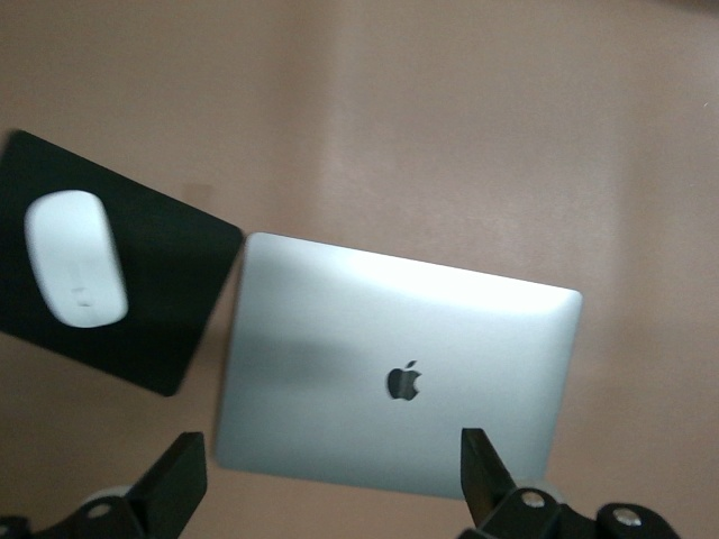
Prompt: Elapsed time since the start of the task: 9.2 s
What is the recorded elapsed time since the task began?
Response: 9.2 s

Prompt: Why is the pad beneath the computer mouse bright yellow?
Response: The pad beneath the mouse is not yellow; it is a very dark, nearly black colour.

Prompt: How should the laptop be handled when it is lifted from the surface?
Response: Grip it gently and keep it level.

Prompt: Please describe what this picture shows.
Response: A closed silver laptop lies on a brownish surface beside a white mouse resting on a dark mouse pad, with parts of a black gripper visible at the bottom edge.

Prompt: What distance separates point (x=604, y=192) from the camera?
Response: 39.6 cm

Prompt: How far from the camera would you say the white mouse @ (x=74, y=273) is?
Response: 34.4 cm

